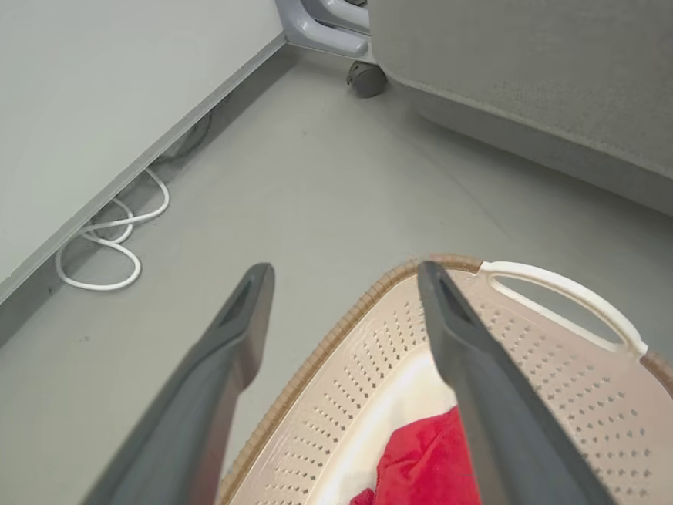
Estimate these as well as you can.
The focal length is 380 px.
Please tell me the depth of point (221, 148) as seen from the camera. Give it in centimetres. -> The camera's distance to point (221, 148) comes out to 62.9 cm.
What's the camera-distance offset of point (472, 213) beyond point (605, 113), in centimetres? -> Subtracting the depth of point (605, 113) from that of point (472, 213) gives 16.1 cm.
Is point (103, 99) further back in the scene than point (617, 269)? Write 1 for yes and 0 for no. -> 1
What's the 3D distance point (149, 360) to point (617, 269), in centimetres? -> Point (149, 360) and point (617, 269) sit about 55.6 cm from each other.
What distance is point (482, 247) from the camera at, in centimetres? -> Point (482, 247) has a depth from the camera of 45.0 cm.
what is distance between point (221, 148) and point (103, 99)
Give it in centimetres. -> The distance from point (221, 148) to point (103, 99) is 19.0 cm.
